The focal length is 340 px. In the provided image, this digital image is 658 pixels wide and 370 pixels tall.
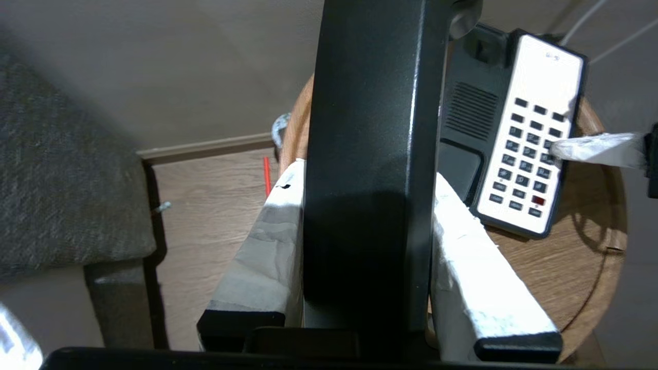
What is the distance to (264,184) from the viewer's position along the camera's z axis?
0.953 meters

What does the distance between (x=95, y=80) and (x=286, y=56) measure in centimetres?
30.6

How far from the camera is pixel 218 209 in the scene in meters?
0.916

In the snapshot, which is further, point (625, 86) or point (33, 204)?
point (625, 86)

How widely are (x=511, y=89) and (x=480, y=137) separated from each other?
0.210ft

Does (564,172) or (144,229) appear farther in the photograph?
(144,229)

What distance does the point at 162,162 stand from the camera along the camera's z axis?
910 mm

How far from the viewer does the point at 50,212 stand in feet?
1.285

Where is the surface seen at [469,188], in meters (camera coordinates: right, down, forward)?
(0.140, 0.000, 0.335)

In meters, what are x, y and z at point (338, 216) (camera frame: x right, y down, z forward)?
(0.002, 0.009, 0.107)

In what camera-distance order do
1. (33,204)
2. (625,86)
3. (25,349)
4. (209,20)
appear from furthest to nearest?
(625,86)
(209,20)
(33,204)
(25,349)

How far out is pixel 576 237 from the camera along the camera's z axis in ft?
1.241

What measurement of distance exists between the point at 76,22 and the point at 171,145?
1.496 ft

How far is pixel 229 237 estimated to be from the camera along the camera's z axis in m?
0.899

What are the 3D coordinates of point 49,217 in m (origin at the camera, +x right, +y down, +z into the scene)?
(-0.335, 0.034, 0.388)

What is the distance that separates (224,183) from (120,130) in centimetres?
30.5

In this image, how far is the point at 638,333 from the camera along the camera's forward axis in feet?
2.660

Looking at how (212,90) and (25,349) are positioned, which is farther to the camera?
(212,90)

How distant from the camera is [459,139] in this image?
32.9cm

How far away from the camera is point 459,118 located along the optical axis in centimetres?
33.0

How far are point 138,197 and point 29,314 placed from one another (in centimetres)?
36.4

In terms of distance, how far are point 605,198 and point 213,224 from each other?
32.77 inches

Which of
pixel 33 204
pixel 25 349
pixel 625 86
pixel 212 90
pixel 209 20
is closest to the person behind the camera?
pixel 25 349
